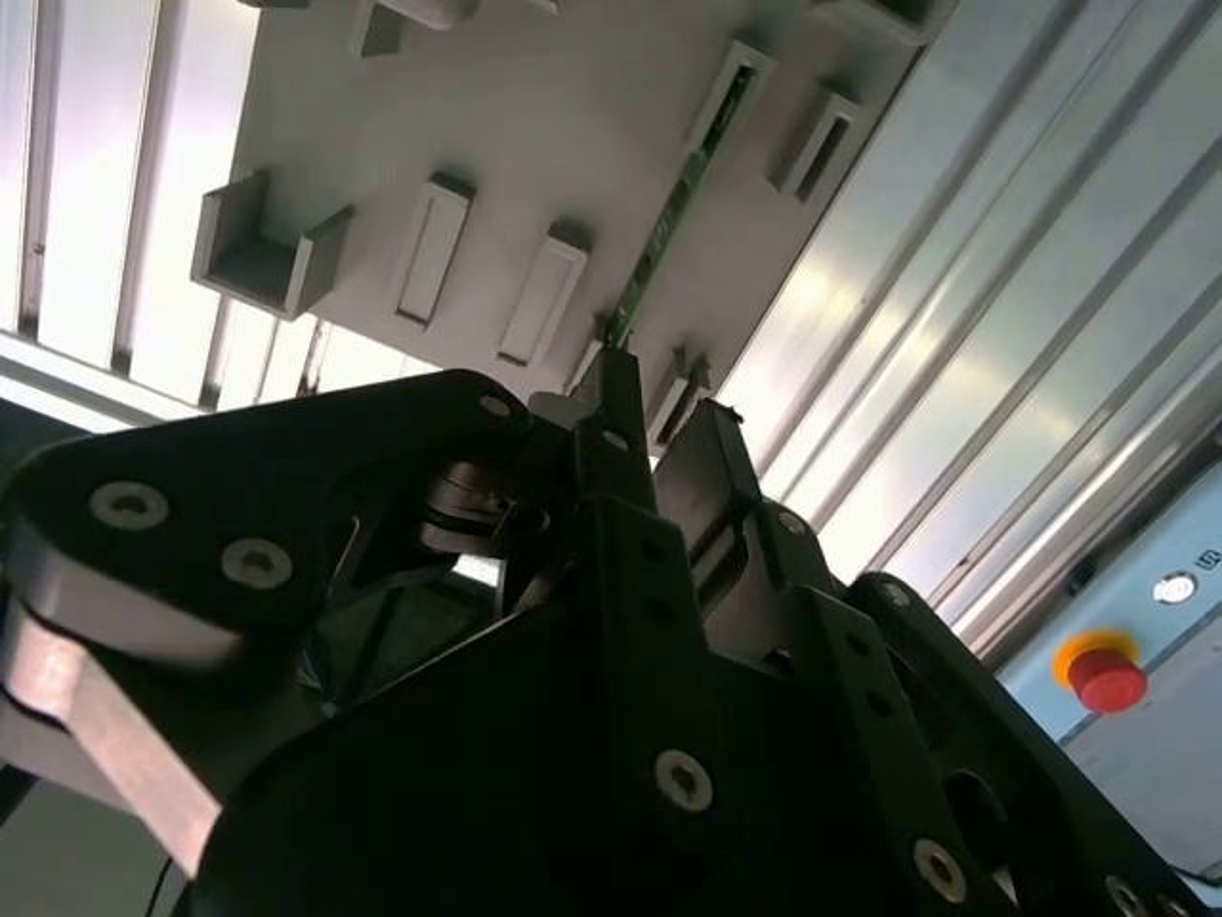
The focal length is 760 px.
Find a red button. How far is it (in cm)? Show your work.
Location: (1104, 679)
Endpoints: (1093, 650), (1123, 710)
Apparent span = √((1123 − 1093)² + (710 − 650)²) = 67 px
Physical span ≈ 2.9 cm
Distance = focal length × physical span ÷ apparent span = 760 × 2.9 ÷ 67 = 32.9 cm
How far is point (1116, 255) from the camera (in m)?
0.290
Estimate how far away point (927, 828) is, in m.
0.071
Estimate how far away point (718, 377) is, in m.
0.318
